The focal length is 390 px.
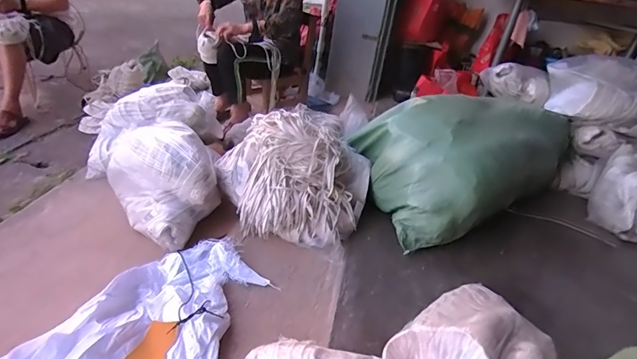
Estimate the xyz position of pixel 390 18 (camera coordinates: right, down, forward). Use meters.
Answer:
(0.428, -0.980, 2.411)

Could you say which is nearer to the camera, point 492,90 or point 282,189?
point 282,189

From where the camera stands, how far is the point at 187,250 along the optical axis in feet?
4.010

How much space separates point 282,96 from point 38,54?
147.0cm

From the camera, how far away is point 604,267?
1.449m

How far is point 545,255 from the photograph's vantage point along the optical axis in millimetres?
1450

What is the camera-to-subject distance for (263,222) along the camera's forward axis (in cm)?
126.7

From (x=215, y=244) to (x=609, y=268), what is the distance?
1372mm

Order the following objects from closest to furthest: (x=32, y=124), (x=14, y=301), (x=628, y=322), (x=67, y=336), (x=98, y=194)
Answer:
(x=67, y=336)
(x=14, y=301)
(x=628, y=322)
(x=98, y=194)
(x=32, y=124)

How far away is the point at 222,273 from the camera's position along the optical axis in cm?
115.5

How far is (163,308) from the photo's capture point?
3.287 ft

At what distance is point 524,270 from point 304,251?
74.5 cm

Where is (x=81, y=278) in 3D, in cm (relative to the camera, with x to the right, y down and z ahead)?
(-71.2, 29.7, 112.5)

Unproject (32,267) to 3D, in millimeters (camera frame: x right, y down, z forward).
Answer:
(-875, 269, 1134)

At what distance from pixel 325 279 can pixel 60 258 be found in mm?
847

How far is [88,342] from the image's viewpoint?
89.6 cm

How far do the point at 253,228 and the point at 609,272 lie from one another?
1244mm

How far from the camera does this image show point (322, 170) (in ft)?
4.389

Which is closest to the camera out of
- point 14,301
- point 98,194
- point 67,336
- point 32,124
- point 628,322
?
point 67,336

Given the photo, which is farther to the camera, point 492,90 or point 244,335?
point 492,90

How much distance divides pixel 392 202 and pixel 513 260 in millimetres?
461

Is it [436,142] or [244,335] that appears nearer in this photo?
[244,335]

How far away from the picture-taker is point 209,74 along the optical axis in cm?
202.5
